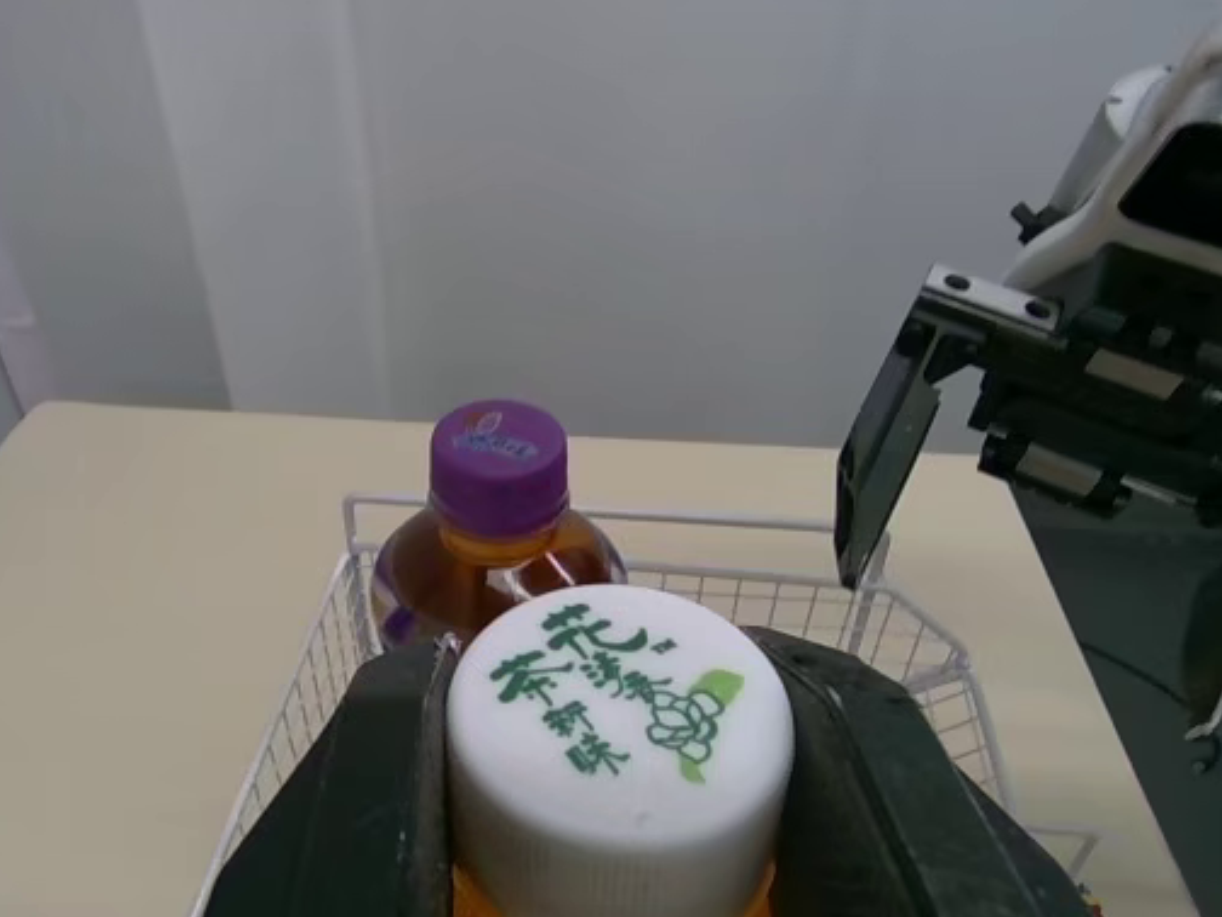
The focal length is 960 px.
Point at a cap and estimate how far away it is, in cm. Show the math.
Position in the image: (617, 719)
Opposite edges: (449, 776), (789, 776)
Apparent span = 789 − 449 = 340 px
Actual span ≈ 2.8 cm
Distance = focal length × actual span / apparent span = 960 × 2.8 / 340 = 7.9 cm
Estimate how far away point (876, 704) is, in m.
0.077
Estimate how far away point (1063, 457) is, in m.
0.210
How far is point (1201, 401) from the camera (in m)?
0.189
